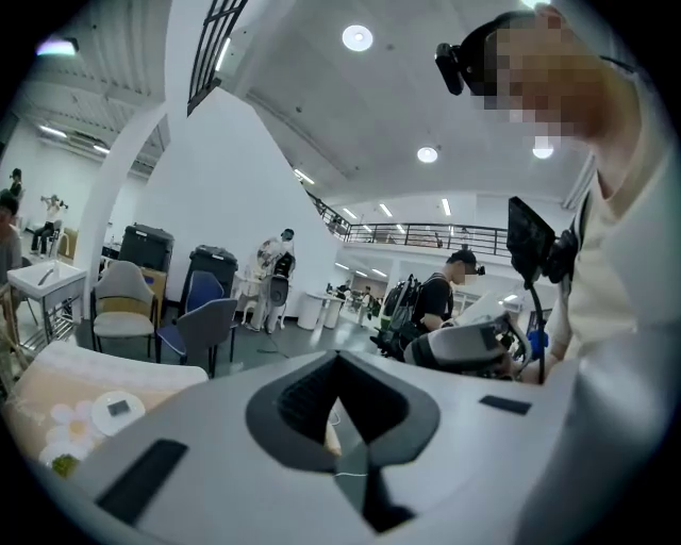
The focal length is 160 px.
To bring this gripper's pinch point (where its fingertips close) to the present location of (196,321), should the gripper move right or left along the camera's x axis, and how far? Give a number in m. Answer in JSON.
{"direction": "left", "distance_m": 0.820}

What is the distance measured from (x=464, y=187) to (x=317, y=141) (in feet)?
17.549

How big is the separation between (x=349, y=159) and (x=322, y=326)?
5.880 m

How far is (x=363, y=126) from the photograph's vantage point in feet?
12.912

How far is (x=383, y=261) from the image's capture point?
16.843ft

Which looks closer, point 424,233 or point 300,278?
point 300,278

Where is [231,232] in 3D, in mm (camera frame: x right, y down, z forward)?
(-1715, -638, 2273)

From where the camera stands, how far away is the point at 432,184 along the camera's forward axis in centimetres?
457.8

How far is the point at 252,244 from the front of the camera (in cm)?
257.7

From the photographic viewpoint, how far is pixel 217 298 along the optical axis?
4.811ft

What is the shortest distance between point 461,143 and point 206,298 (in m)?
6.405

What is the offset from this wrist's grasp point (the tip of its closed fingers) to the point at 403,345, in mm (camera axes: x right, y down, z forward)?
(455, 465, 919)

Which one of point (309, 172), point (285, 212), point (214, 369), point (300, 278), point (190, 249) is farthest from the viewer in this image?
point (309, 172)

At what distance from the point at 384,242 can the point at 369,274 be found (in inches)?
50.70

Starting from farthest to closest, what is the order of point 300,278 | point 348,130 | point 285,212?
point 348,130, point 300,278, point 285,212

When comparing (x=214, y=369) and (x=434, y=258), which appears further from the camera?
(x=434, y=258)

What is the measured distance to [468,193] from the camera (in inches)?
157.03

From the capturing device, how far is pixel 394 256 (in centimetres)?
470.6

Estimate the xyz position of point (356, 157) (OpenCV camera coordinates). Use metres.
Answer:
(0.698, -4.250, 5.158)

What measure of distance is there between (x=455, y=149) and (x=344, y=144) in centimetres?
365.6

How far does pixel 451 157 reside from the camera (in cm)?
361.2

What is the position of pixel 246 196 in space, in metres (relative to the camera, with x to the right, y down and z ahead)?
(-1.543, -1.278, 2.346)

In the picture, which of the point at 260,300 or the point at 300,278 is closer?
the point at 260,300

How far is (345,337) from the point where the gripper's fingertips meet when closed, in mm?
3567

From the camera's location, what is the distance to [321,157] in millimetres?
5577

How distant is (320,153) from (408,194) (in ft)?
12.007

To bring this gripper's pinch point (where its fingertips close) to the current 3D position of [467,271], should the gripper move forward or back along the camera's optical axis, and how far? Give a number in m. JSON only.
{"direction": "forward", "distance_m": 0.896}
